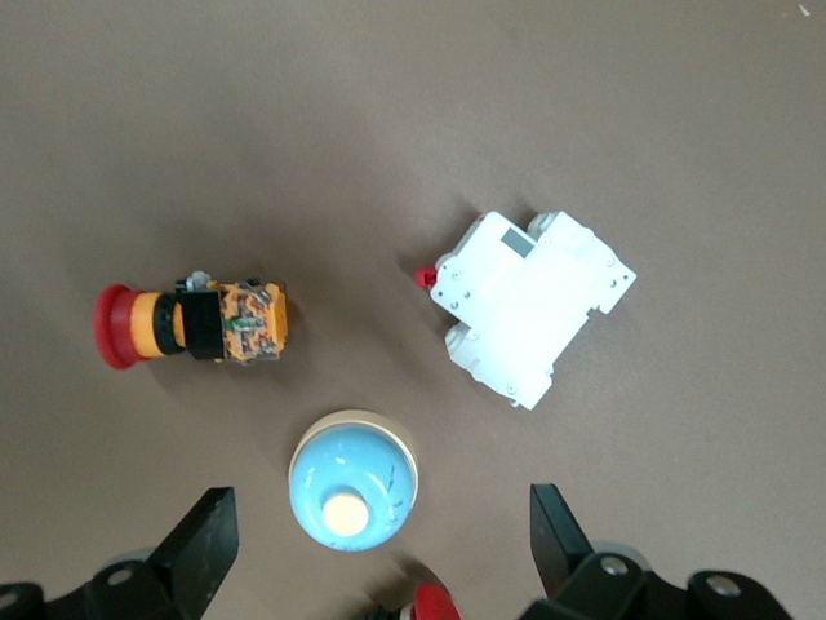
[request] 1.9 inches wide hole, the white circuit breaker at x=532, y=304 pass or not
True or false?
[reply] False.
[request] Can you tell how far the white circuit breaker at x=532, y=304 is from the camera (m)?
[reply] 0.208 meters.
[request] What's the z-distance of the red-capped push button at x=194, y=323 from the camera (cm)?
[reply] 21.4 centimeters.
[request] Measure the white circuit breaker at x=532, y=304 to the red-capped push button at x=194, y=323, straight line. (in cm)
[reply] 14.4 centimeters.
